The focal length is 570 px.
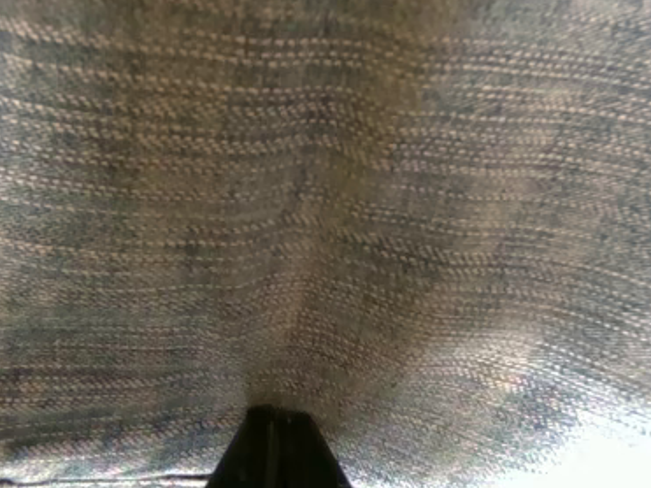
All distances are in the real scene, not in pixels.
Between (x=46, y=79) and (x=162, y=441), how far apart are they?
0.197 ft

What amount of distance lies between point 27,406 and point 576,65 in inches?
3.54

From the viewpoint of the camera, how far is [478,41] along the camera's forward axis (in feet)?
0.212

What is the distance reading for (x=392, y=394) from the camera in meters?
0.089

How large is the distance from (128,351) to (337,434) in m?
0.037

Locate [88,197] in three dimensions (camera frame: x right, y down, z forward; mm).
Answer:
(-30, -6, 69)

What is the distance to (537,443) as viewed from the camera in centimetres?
9.3

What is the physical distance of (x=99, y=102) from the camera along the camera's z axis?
0.207ft

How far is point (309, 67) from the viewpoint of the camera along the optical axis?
6.5 centimetres

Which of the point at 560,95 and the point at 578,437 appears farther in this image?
the point at 578,437

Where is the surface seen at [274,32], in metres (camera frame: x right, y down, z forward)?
(-0.006, -0.023, 0.062)

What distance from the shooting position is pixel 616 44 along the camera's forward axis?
2.61 inches

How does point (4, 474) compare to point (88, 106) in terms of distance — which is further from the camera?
point (4, 474)

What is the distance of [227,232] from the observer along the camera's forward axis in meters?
0.074

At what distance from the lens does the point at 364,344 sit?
0.085m

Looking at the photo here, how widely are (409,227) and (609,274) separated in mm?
28

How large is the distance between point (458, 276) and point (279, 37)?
3.9 centimetres

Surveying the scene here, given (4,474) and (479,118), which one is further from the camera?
(4,474)

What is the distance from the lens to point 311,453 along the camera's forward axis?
0.249ft

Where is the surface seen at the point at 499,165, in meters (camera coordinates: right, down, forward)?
(0.021, -0.010, 0.072)

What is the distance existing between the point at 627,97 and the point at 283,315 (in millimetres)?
52
